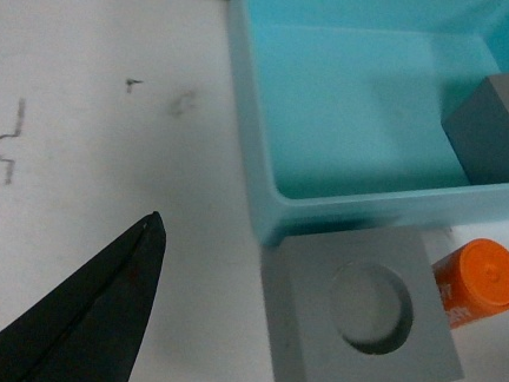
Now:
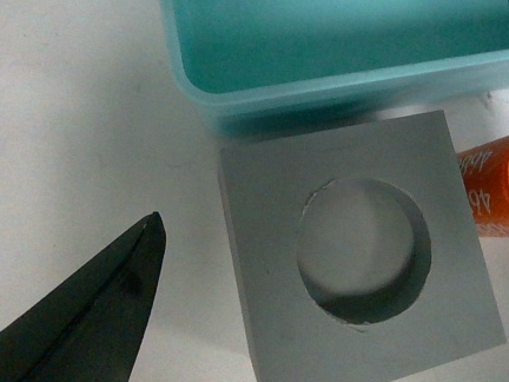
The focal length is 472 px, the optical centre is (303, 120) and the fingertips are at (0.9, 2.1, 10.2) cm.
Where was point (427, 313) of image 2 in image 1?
[411, 351]
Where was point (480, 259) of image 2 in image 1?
[444, 320]
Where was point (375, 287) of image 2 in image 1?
[376, 339]
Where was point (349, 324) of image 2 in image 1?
[363, 354]
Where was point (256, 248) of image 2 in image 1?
[305, 300]
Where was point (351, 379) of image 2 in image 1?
out of view
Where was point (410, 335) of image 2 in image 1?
[401, 365]
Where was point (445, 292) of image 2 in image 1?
[423, 340]
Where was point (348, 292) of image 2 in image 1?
[359, 341]
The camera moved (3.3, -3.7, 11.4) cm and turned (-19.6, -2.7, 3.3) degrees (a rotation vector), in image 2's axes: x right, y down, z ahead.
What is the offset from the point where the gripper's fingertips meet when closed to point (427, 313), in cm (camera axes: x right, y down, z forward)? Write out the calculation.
In image 1: (411, 351)
Lens distortion: small
With the camera's turn undone = (411, 351) rotated by (19.6, 2.7, -3.3) degrees = (431, 169)
Parallax in y = 169 − 313 = -144 px
Pixels from centre = 169 − 120 = 49 px
Depth = (focal length × move down − pixels from centre × move ahead) ÷ parallax = (472 × (-3.7) − 49 × 11.4) ÷ (-144) = (-1746.4 − 558.6) ÷ (-144) = -2305 ÷ (-144) = 16.0 cm
Right of the camera = (x − centre x) × depth ÷ focal length = (427 − 303) × 16.0 ÷ 472 = 4.2 cm
Down from the camera = (y − centre y) × depth ÷ focal length = (313 − 120) × 16.0 ÷ 472 = 6.5 cm
From the fingertips = (right, down, depth) − fingertips = (4.2, 6.5, 16.0) − (0.9, 2.1, 10.2) = (3.3, 4.4, 5.8) cm
Would the fingertips close on that exact spot? no
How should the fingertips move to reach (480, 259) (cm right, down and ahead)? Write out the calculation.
In image 1: (444, 320)
Lens distortion: small
With the camera's turn undone = (444, 320) rotated by (19.6, 2.7, -3.3) degrees = (463, 141)
Parallax in y = 141 − 259 = -118 px
Pixels from centre = 141 − 120 = 21 px
Depth = (focal length × move down − pixels from centre × move ahead) ÷ parallax = (472 × (-3.7) − 21 × 11.4) ÷ (-118) = (-1746.4 − 239.4) ÷ (-118) = -1985.8 ÷ (-118) = 16.8 cm
Right of the camera = (x − centre x) × depth ÷ focal length = (480 − 303) × 16.8 ÷ 472 = 6.3 cm
Down from the camera = (y − centre y) × depth ÷ focal length = (259 − 120) × 16.8 ÷ 472 = 4.9 cm
From the fingertips = (right, down, depth) − fingertips = (6.3, 4.9, 16.8) − (0.9, 2.1, 10.2) = (5.4, 2.8, 6.6) cm
Would the fingertips close on that exact spot? no
